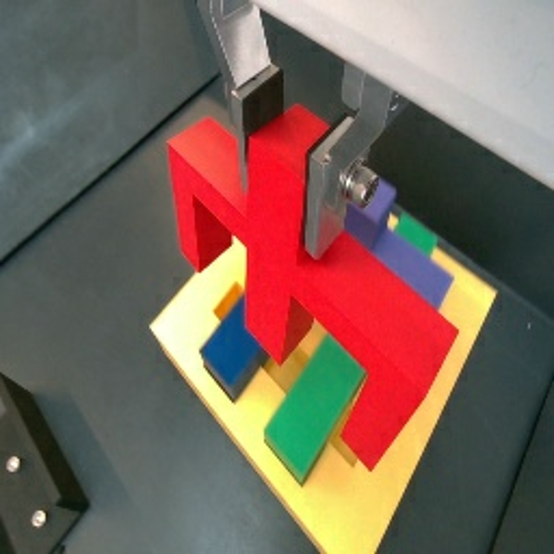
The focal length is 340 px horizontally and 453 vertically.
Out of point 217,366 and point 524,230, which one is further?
point 524,230

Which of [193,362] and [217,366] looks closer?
[217,366]

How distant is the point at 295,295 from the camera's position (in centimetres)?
15.8

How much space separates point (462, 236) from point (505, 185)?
0.070 metres

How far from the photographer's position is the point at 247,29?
0.125 m

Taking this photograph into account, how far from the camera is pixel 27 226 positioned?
423 millimetres

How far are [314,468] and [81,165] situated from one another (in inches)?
16.29

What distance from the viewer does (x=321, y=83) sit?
0.426 meters

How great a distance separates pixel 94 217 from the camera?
0.441 meters

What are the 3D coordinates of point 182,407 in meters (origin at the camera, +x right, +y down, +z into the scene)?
(-0.088, 0.098, 0.336)

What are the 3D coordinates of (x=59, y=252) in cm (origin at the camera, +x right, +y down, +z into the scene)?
(-26.6, -2.3, 42.1)

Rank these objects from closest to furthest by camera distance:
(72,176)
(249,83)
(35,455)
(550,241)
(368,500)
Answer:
1. (249,83)
2. (368,500)
3. (35,455)
4. (550,241)
5. (72,176)

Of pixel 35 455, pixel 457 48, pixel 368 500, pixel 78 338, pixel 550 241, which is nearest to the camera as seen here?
pixel 457 48

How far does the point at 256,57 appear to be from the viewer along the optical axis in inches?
5.09

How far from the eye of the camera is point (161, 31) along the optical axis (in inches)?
19.84

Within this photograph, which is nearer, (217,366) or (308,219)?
(308,219)

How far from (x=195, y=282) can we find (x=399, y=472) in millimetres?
216

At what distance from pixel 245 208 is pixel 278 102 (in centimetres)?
4.0

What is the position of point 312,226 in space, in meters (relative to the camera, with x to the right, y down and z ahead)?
(0.016, -0.014, 0.130)

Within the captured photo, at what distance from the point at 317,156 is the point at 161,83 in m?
0.471

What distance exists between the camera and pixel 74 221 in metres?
0.440

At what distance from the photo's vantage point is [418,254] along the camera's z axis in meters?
0.282

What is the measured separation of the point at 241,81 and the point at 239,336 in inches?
6.91
